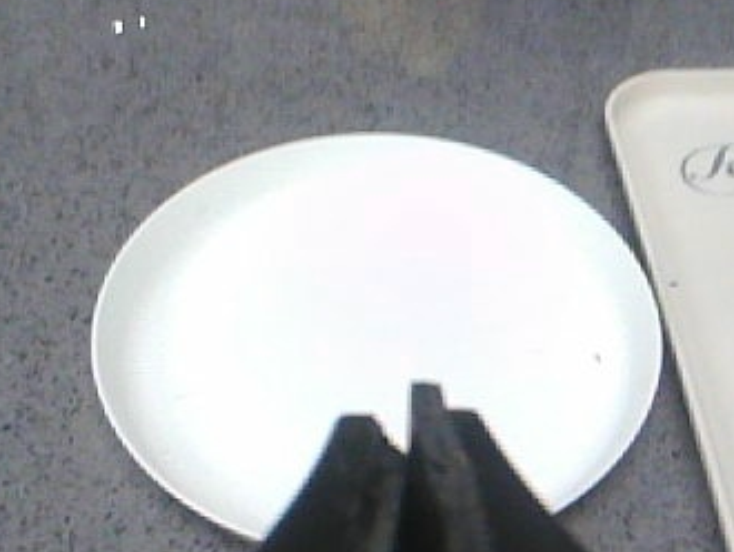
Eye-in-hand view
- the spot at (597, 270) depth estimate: 385 mm
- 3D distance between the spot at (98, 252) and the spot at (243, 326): 70 mm
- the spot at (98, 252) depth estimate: 412 mm
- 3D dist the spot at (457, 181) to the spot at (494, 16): 141 mm
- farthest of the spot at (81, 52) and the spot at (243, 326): the spot at (81, 52)
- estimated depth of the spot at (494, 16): 525 mm
